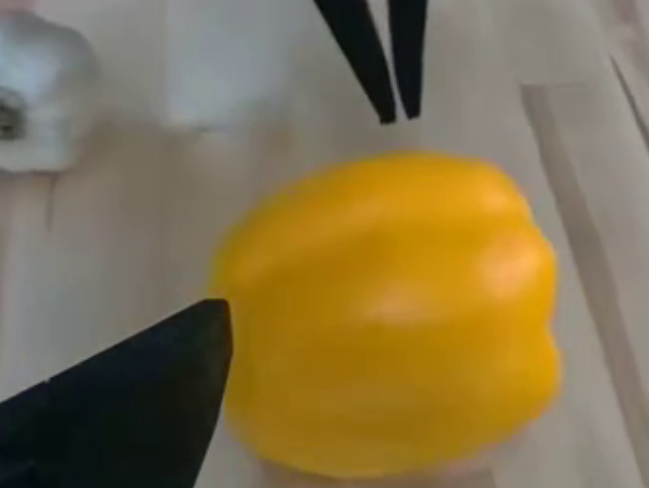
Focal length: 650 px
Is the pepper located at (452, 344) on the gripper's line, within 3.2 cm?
yep
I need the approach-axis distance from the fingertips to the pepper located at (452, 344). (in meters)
0.018 m
